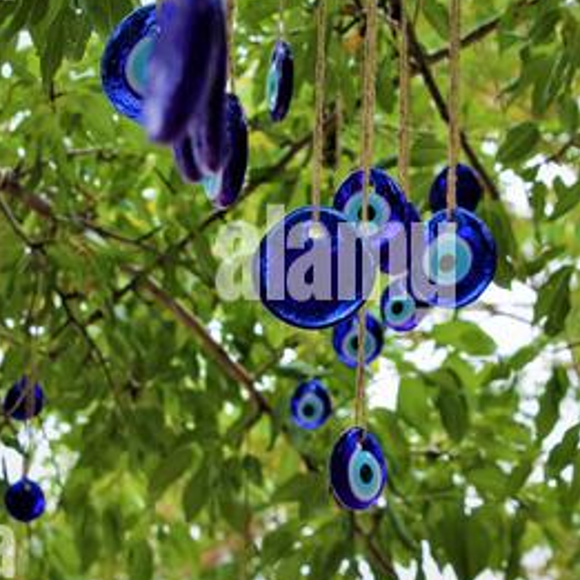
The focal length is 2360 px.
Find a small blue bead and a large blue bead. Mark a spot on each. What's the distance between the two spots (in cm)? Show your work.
Small blue bead: at (356, 470), depth ≈ 145.8 cm
Large blue bead: at (314, 270), depth ≈ 134.2 cm
Offset across the image ≈ 12.5 cm
Depth offset = 145.8 - 134.2 = 11.6 cm
Straight-line distance = sqrt(offset across the image^2 + depth offset^2) = sqrt(12.5^2 + 11.6^2) = 17.1 cm
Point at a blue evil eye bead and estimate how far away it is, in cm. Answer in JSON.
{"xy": [185, 56], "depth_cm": 103.8}
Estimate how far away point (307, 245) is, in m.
1.34
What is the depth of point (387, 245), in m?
1.45
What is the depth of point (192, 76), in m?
1.04
